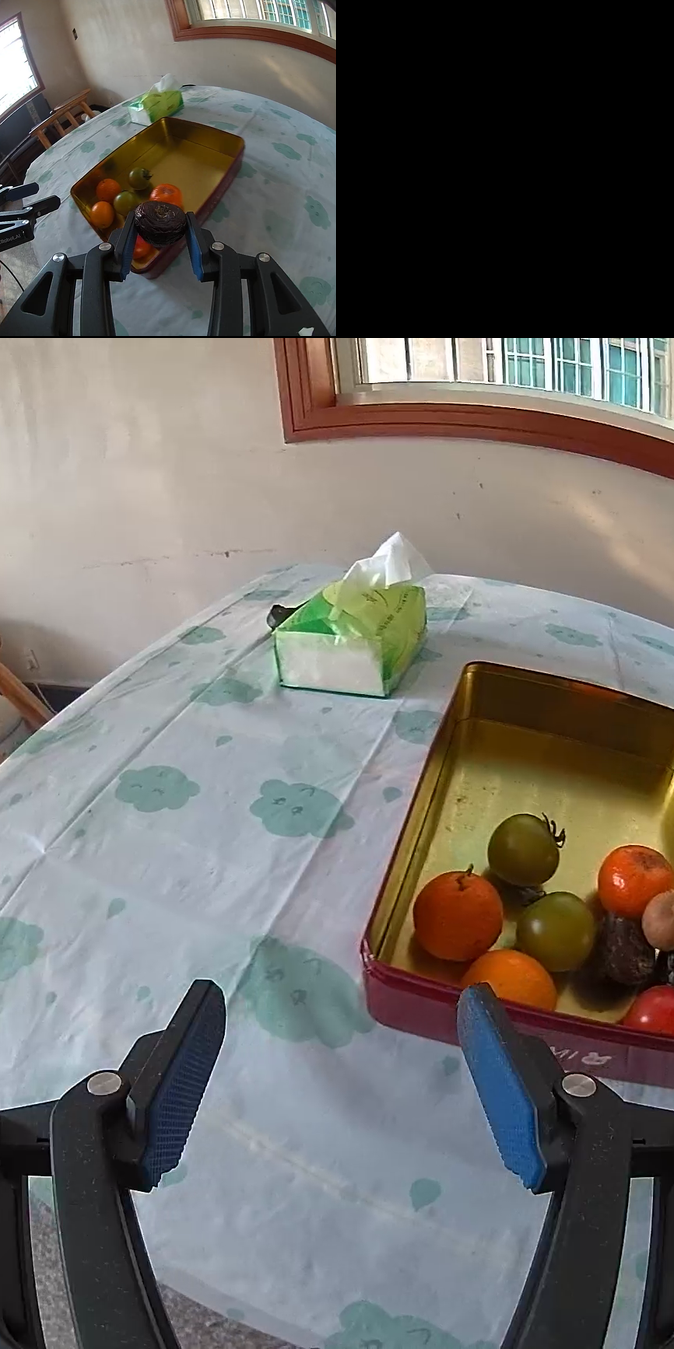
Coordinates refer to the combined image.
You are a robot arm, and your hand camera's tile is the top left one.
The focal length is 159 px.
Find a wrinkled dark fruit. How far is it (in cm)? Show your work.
Pixel: (160, 223)
Edges: (135, 225), (186, 222)
Span in the image = √((186 - 135)² + (225 - 222)²) = 51 px
Physical span ≈ 3.5 cm
Depth = focal length · physical span / span in the image = 159 · 3.5 / 51 = 10.9 cm
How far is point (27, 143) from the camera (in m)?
1.51
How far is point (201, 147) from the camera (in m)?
0.29
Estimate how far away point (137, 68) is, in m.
1.11
